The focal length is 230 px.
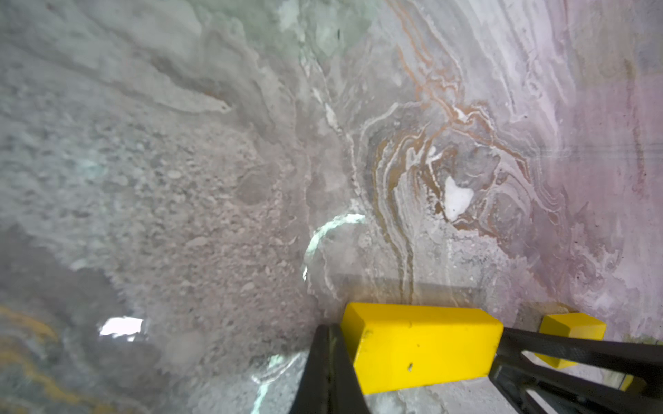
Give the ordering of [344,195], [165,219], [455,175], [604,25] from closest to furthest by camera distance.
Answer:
[165,219] < [344,195] < [455,175] < [604,25]

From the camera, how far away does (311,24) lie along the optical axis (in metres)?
0.07

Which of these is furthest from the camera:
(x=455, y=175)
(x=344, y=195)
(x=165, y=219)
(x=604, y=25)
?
(x=604, y=25)

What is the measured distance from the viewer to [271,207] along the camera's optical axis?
8.0cm

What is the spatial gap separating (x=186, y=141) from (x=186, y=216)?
0.068ft

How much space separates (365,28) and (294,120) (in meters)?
0.04

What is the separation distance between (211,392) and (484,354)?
12.8 centimetres

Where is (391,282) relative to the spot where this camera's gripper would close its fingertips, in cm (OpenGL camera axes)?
(2.9, 1.6, -1.2)

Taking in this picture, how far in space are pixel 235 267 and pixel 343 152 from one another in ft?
0.18

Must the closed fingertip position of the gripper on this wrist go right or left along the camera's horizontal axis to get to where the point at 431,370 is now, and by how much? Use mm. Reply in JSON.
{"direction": "right", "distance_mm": 46}

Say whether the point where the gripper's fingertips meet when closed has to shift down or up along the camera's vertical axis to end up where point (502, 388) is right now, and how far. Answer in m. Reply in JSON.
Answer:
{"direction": "down", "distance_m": 0.040}

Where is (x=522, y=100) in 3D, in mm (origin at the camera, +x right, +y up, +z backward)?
(101, 50, -121)

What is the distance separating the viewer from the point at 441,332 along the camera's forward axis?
103mm

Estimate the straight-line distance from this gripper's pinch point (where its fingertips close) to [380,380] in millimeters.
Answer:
26

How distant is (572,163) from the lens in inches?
5.89

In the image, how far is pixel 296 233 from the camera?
8.5cm

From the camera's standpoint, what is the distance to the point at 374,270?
0.10 meters

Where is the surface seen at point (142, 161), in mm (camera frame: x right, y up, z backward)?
(-52, 11, -64)

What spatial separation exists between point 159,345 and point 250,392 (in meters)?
0.04

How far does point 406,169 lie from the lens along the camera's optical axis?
0.327 ft

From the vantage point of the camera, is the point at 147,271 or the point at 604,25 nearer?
the point at 147,271

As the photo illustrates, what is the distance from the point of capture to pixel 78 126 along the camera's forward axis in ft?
0.19

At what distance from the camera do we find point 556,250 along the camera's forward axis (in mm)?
160

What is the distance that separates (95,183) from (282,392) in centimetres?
9.4

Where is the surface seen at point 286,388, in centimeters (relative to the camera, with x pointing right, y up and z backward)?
(-1.7, -7.1, -9.5)

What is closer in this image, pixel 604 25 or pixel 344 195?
pixel 344 195

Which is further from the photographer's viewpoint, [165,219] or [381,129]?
[381,129]
